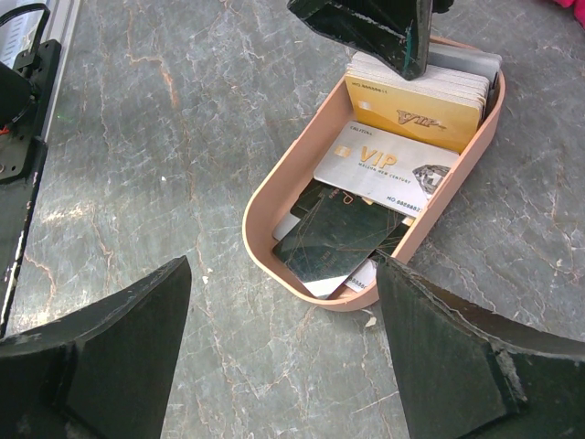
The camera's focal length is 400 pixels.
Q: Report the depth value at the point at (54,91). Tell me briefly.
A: In this image, the depth of the point at (54,91) is roughly 47.0cm.
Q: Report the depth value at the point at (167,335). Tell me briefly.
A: In this image, the depth of the point at (167,335) is roughly 11.9cm.
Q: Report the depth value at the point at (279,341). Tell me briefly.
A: In this image, the depth of the point at (279,341) is roughly 26.6cm.
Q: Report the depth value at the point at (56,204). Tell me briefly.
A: In this image, the depth of the point at (56,204) is roughly 39.4cm.
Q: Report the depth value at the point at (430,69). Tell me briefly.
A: In this image, the depth of the point at (430,69) is roughly 23.5cm.
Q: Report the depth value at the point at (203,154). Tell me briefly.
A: In this image, the depth of the point at (203,154) is roughly 35.1cm.
